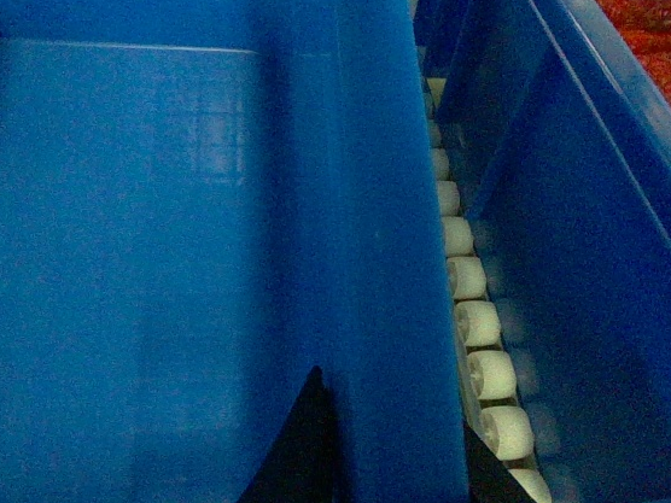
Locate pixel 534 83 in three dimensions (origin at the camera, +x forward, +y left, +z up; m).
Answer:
(0.233, -0.094, 0.080)

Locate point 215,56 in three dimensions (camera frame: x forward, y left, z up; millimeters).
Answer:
(286, 70, 114)

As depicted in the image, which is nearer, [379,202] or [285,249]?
[379,202]

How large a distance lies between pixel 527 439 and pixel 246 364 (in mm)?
156

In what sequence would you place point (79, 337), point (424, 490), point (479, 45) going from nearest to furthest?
1. point (424, 490)
2. point (79, 337)
3. point (479, 45)

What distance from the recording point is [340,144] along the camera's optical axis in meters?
0.084

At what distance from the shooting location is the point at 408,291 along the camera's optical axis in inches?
2.76

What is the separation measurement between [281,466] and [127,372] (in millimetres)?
171

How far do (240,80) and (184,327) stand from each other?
0.146 metres

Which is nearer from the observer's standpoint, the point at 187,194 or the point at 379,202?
the point at 379,202

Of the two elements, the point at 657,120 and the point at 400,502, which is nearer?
the point at 400,502

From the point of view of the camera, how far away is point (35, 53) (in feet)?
0.892

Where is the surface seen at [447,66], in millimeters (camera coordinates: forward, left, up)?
(336, -76, 126)

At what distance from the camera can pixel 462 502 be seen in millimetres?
65

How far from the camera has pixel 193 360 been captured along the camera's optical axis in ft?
0.716

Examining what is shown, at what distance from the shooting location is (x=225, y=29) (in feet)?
0.907

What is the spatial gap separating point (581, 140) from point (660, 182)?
0.049 meters

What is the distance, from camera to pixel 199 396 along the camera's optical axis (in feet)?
0.692

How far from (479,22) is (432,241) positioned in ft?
0.910

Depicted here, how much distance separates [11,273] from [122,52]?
13.8 cm

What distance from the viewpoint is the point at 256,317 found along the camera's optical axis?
0.226m

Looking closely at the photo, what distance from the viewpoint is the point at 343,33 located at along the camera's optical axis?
9.2 centimetres

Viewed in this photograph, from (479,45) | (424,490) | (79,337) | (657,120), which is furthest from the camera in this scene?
(479,45)
